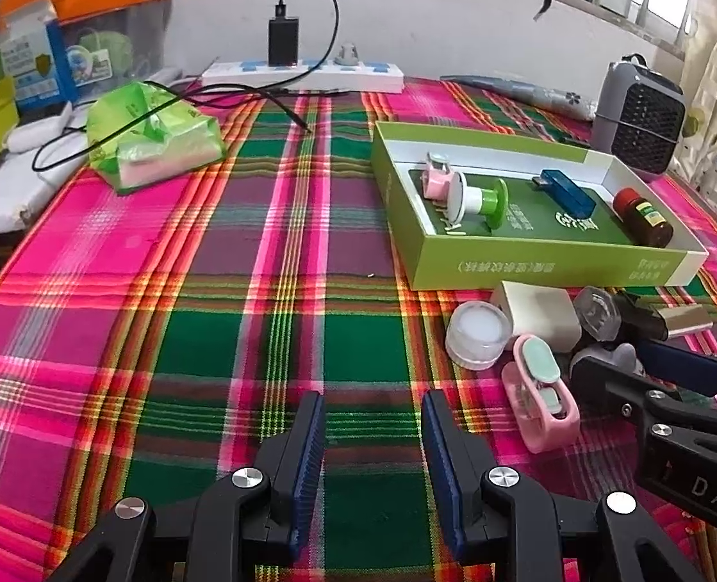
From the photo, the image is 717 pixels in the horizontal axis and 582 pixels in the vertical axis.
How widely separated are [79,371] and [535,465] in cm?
20.3

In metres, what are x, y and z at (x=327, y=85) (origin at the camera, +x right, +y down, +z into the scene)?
(-0.039, -0.253, 0.439)

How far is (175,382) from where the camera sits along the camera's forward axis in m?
0.151

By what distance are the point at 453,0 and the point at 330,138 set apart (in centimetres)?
48.6

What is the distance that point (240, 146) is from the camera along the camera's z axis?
1.009 feet

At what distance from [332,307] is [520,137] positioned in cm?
22.5

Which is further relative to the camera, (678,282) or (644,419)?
(678,282)

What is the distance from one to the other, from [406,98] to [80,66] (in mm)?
487

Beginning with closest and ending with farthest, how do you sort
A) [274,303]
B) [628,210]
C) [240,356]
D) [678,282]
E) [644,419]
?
[644,419] < [240,356] < [274,303] < [678,282] < [628,210]

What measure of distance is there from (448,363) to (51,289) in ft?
0.730

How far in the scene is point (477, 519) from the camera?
0.068 metres

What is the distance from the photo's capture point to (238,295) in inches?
7.46

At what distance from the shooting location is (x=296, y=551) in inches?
2.57

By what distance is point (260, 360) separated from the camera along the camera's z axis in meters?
0.164

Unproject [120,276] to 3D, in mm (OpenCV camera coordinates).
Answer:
(-133, -9, 192)

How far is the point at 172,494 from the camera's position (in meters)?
0.118

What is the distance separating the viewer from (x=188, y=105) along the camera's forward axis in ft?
0.990

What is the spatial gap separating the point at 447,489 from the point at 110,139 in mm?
303

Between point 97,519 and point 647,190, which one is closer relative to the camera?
point 97,519

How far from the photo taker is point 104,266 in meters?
0.196

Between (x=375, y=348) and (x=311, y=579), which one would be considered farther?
(x=375, y=348)

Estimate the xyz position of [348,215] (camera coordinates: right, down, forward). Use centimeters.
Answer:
(-0.6, -4.7, 24.4)

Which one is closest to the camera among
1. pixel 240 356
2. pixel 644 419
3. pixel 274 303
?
pixel 644 419
